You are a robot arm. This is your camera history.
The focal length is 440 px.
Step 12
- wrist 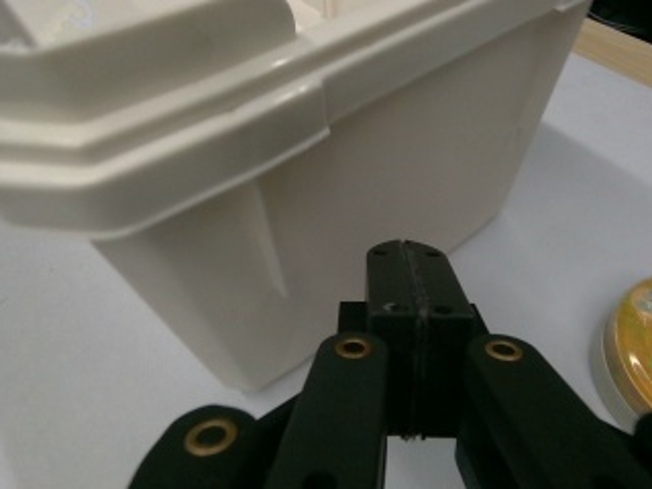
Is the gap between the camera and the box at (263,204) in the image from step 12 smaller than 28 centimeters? Yes
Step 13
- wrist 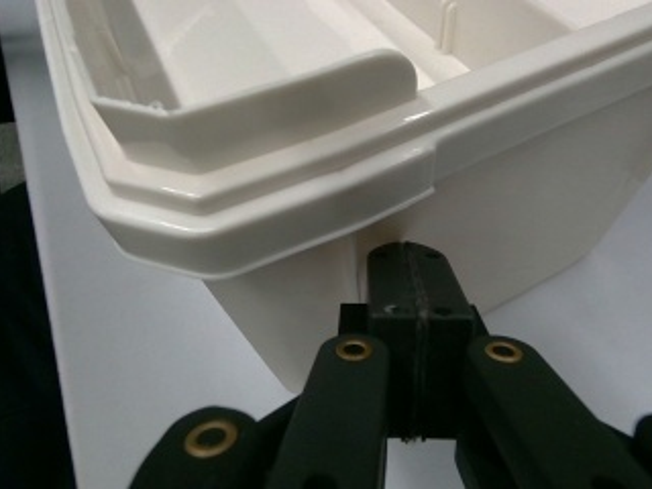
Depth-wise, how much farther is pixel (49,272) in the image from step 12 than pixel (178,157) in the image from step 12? From the camera, pixel (49,272) in the image from step 12 is more distant than pixel (178,157) in the image from step 12 by 15.3 centimeters.
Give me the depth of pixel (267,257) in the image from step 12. The estimated depth of pixel (267,257) in the image from step 12 from the camera is 12.6 centimeters.
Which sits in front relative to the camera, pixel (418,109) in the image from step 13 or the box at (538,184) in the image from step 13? Depth-wise, of pixel (418,109) in the image from step 13 and the box at (538,184) in the image from step 13, the nearer is pixel (418,109) in the image from step 13.
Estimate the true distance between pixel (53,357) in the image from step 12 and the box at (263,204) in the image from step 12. As the crow flies, pixel (53,357) in the image from step 12 to the box at (263,204) in the image from step 12 is 14.0 centimeters.
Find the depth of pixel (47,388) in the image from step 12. The camera is separated from pixel (47,388) in the image from step 12 by 18.5 centimeters.
